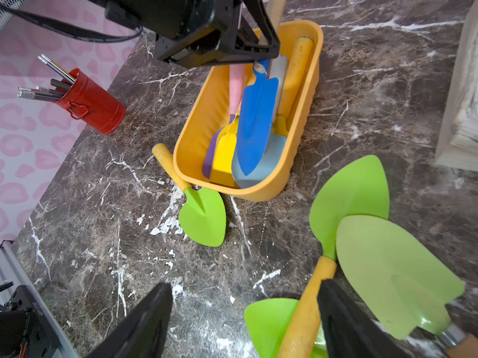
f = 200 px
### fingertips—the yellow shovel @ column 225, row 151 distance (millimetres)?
223

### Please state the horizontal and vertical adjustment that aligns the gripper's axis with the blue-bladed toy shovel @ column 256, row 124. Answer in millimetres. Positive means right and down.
[16, -36]

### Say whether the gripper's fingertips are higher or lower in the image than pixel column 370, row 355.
Higher

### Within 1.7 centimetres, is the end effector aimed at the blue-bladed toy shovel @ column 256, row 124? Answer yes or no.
No

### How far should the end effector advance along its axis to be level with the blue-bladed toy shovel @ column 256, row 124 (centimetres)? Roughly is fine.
18

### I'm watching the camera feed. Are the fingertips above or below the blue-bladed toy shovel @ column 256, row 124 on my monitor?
Below

